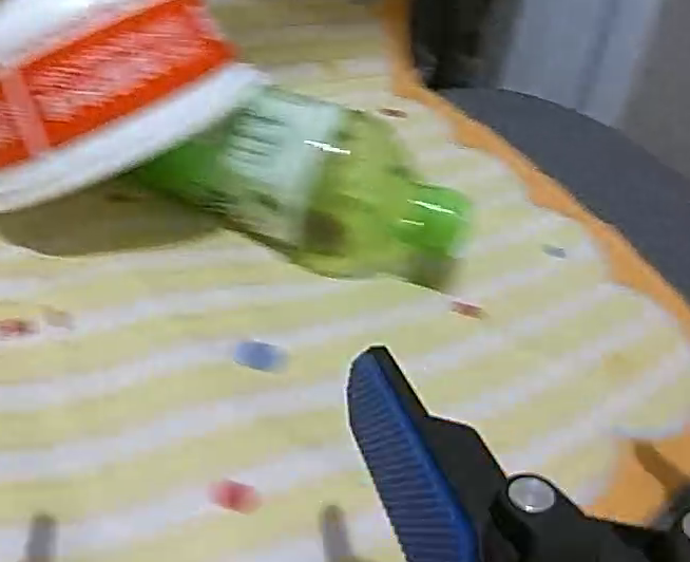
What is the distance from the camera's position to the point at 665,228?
36.7cm

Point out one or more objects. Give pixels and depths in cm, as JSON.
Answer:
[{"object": "white paper bowl", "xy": [96, 82], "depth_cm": 21.8}, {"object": "green plastic bottle", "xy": [311, 188], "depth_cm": 25.7}, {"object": "chair", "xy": [607, 167], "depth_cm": 40.6}]

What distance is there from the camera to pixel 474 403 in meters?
0.244

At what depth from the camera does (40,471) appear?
17.5cm

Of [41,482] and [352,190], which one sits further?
[352,190]

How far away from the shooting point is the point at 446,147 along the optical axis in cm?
39.8

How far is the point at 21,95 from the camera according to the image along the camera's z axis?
0.708 ft

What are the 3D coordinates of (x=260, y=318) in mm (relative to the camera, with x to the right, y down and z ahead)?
(-32, 14, 248)

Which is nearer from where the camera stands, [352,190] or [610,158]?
[352,190]

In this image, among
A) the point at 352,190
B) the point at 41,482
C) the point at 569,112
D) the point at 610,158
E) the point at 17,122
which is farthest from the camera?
the point at 569,112

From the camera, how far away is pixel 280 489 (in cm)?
18.8

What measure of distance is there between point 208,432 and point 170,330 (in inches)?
1.88

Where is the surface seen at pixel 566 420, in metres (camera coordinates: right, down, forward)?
(0.091, 0.056, 0.248)

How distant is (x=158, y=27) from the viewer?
9.00 inches

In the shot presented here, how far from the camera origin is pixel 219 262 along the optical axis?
0.879 ft

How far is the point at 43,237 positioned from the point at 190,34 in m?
0.107

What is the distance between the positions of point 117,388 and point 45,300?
0.052 meters

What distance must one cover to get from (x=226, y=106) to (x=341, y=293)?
0.090 meters
